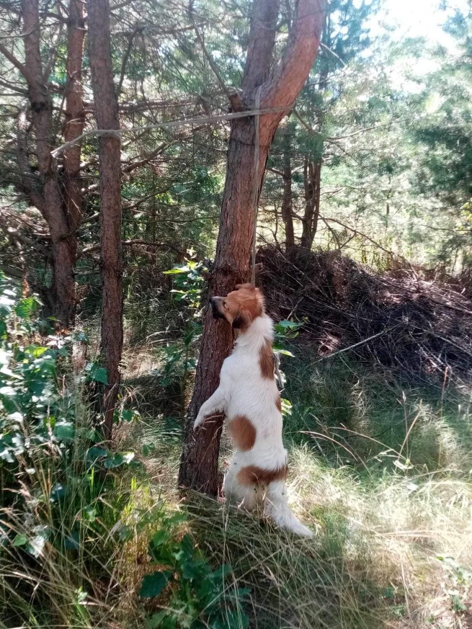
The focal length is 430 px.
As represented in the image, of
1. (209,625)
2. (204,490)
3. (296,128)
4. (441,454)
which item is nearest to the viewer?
(209,625)

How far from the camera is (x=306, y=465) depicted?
3.45 m

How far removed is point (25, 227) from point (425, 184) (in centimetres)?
580

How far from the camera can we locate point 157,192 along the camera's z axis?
5.70 m

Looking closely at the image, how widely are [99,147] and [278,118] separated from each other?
84.0 inches

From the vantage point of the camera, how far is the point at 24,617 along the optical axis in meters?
1.88

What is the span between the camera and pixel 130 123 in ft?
17.0

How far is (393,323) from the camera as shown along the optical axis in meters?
5.82

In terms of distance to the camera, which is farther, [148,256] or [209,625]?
[148,256]

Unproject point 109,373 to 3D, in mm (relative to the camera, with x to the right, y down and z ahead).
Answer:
(-1199, 561, 4063)

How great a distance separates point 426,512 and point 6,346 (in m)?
2.73

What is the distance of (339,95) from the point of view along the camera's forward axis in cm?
537

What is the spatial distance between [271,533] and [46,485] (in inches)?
47.4

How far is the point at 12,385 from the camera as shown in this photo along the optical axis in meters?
2.19

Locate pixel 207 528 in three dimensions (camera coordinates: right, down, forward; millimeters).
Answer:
(-163, 1212, 2413)

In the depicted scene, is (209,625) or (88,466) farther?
(88,466)

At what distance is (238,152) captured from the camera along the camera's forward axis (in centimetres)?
261

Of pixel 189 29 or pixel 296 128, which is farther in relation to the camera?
pixel 296 128

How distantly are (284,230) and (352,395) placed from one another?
3700 mm

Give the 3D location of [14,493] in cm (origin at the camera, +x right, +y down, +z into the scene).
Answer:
(-111, 90, 214)

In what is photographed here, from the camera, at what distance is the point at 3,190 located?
560 cm

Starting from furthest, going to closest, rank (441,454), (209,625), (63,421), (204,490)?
(441,454), (204,490), (63,421), (209,625)

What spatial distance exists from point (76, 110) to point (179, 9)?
5.31 ft
